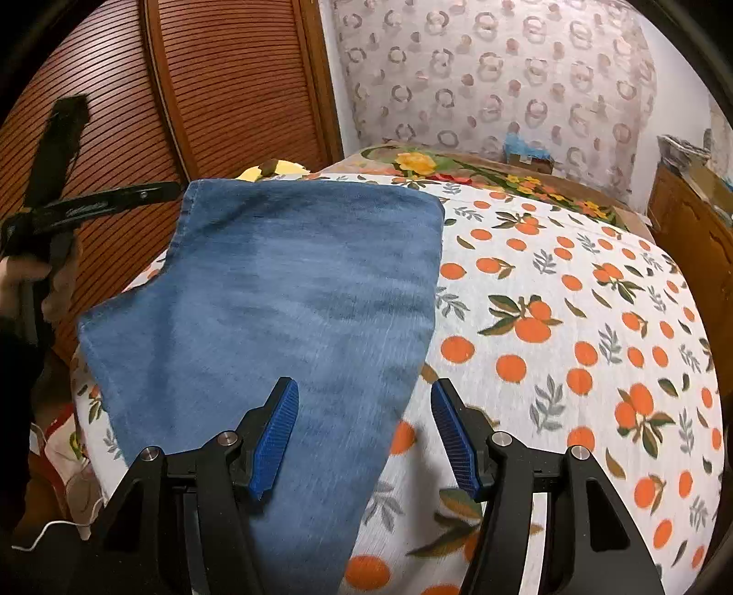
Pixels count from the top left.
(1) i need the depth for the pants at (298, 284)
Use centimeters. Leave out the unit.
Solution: 19
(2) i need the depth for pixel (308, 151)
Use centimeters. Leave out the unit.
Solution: 112
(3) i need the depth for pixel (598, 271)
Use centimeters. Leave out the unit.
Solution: 19
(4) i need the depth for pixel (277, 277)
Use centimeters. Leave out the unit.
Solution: 20
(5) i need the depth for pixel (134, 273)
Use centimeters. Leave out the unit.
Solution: 65
